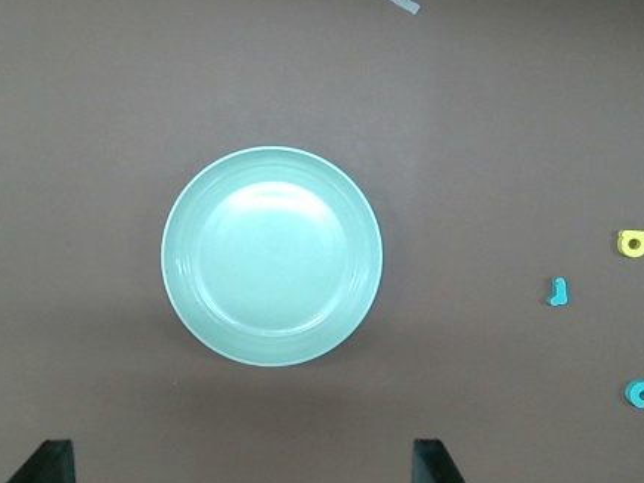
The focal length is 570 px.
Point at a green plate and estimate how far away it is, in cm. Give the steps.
Pixel: (272, 254)
Endpoints: (193, 178), (349, 334)
Apparent size = sqrt((349 - 193)**2 + (334 - 178)**2) = 221 px
Real size ~ 19.8 cm
Distance from the camera = focal length * real size / apparent size = 570 * 19.8 / 221 = 51.1 cm
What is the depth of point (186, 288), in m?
0.521
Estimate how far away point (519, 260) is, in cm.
53.6
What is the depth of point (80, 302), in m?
0.538
